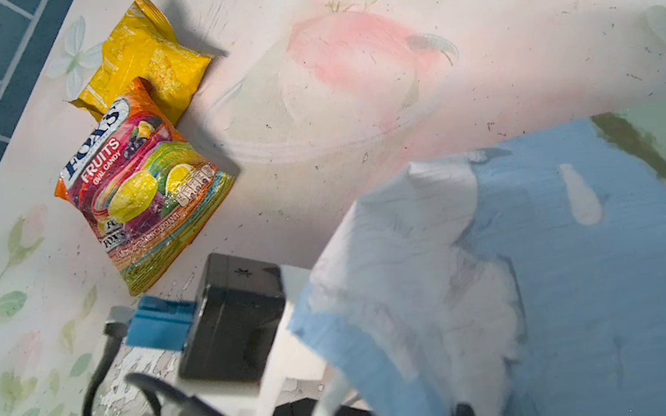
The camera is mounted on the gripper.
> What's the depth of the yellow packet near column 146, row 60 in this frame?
46.3 centimetres
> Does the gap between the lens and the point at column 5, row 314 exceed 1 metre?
no
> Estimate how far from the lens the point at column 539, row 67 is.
30.3 centimetres
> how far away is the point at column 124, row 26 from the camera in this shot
48.3 centimetres
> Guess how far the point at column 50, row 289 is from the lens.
52.8 centimetres
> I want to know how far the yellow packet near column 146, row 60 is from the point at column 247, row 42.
9.2 centimetres
